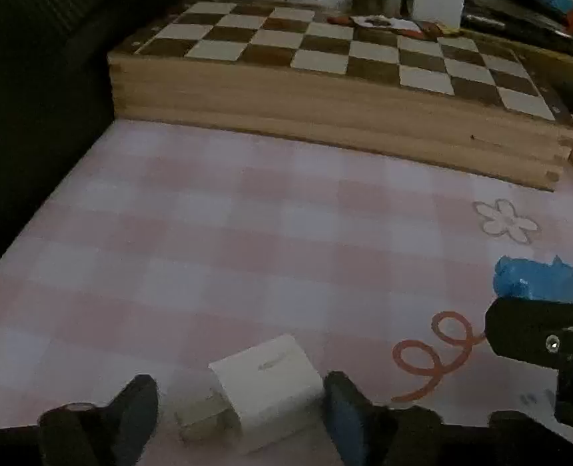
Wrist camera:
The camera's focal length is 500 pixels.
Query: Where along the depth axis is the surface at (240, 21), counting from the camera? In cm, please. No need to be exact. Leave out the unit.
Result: 33
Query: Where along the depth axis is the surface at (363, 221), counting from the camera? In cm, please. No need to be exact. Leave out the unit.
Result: 24
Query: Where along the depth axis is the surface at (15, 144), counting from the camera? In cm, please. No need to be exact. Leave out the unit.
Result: 24
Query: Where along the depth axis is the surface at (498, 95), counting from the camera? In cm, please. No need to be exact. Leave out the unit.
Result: 27
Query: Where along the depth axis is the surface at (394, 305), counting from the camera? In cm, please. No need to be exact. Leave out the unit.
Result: 20
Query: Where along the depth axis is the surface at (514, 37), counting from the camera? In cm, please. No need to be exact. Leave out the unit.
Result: 38
